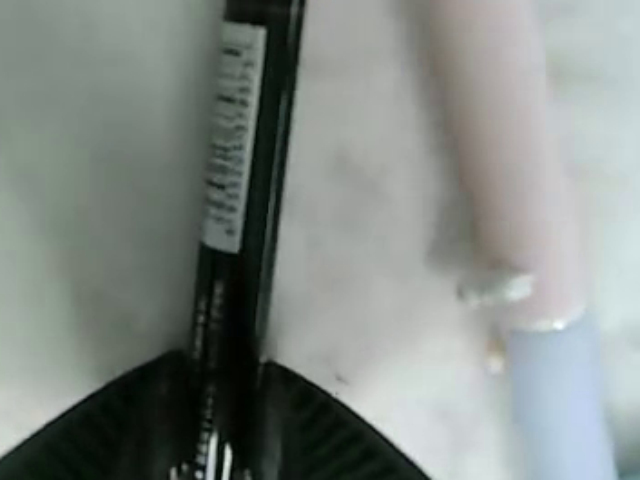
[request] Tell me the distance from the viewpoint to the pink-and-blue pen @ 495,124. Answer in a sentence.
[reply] It's about 11.4 cm away.
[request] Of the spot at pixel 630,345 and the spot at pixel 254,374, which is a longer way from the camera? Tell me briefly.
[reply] the spot at pixel 630,345
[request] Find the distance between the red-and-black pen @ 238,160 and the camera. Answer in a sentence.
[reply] The camera is 11.4 cm from the red-and-black pen @ 238,160.
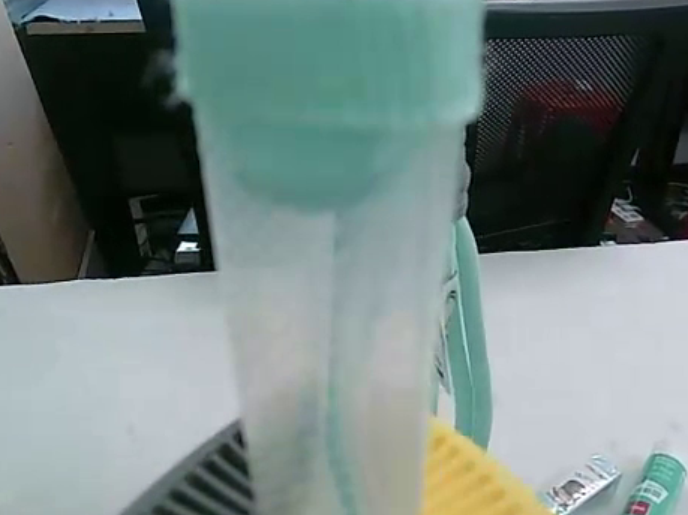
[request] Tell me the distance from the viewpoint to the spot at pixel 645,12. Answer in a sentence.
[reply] It's about 55.6 cm away.
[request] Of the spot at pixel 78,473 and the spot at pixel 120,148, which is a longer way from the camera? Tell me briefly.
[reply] the spot at pixel 120,148
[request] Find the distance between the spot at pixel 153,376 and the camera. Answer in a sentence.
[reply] The camera is 43.1 cm from the spot at pixel 153,376.
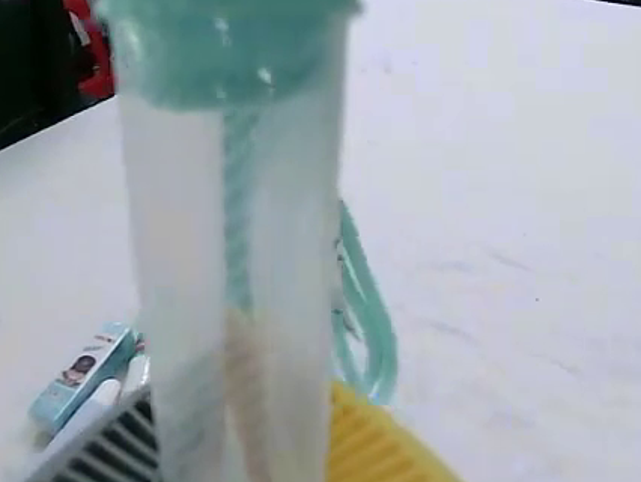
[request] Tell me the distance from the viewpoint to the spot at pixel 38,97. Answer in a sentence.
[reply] It's about 67.3 cm away.
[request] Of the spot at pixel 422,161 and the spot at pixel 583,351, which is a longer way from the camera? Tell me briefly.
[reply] the spot at pixel 422,161
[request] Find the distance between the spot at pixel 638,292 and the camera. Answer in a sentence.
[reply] The camera is 34.3 cm from the spot at pixel 638,292.
